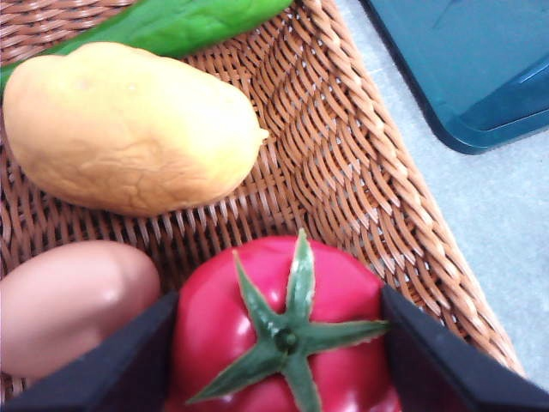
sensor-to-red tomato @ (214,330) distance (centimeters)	9.1
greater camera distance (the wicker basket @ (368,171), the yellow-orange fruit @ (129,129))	wicker basket
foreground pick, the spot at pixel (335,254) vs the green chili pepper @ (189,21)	spot at pixel (335,254)
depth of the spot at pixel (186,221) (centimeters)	18.8
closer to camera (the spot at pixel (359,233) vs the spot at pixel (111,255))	spot at pixel (111,255)
